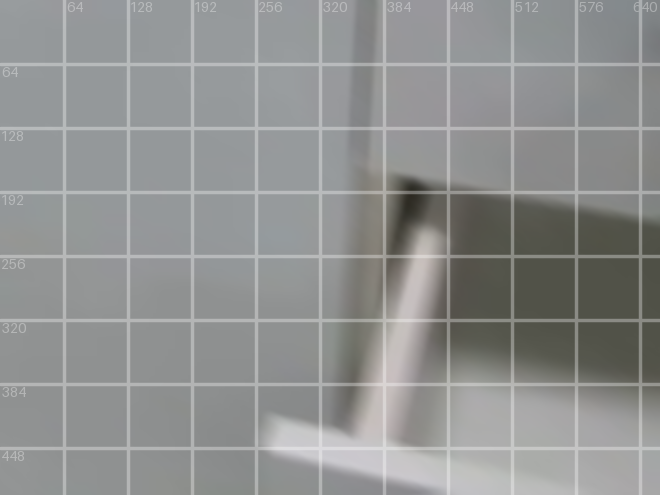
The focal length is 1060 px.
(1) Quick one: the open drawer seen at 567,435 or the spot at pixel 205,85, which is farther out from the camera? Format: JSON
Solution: {"result": "open drawer seen at 567,435"}
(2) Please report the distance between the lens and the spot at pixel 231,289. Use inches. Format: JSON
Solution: {"result_in": 24.9}
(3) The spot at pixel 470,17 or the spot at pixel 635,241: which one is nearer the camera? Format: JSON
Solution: {"result": "spot at pixel 470,17"}
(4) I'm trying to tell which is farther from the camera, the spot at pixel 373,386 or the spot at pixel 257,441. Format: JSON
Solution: {"result": "spot at pixel 257,441"}
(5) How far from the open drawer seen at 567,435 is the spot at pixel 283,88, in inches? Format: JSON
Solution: {"result_in": 11.2}
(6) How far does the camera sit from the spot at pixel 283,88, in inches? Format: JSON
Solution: {"result_in": 21.0}
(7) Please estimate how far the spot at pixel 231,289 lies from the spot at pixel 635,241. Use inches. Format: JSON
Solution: {"result_in": 12.4}
